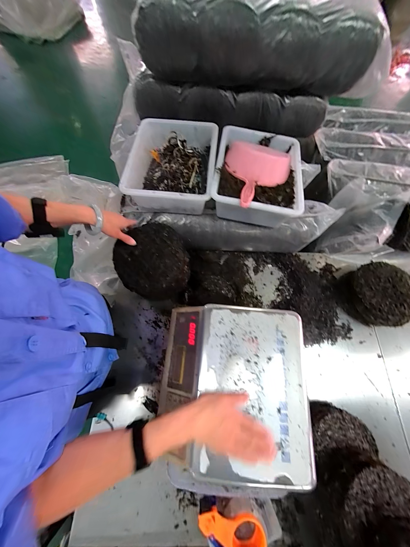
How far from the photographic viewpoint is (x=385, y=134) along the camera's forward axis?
41.72 inches

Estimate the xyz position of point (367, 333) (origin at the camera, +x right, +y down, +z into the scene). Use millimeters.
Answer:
(609, 222, 720)

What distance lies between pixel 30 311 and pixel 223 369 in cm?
34.7

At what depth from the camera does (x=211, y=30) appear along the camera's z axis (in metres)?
0.61

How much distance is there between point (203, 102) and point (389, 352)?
123.3cm

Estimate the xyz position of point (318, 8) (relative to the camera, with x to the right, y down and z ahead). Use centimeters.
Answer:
(34.0, -79.4, 57.9)

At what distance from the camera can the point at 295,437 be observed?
377 mm

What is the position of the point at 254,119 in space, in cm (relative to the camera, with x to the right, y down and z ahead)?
(22.6, -70.6, 88.2)

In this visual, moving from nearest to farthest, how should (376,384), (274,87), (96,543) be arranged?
(96,543), (376,384), (274,87)

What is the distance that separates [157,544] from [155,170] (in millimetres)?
1118

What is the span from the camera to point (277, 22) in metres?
0.59

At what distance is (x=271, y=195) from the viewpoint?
58.7cm

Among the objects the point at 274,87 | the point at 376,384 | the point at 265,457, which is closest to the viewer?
the point at 265,457

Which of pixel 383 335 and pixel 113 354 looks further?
pixel 383 335

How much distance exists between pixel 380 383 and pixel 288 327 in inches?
21.73

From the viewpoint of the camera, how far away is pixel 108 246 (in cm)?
97.3

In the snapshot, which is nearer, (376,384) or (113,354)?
(113,354)

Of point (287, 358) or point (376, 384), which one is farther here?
point (376, 384)

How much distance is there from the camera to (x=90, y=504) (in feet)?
1.74

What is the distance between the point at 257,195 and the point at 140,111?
0.70 m

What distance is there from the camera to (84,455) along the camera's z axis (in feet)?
0.98

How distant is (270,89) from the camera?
74.8 cm

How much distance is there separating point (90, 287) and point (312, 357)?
30.10 inches
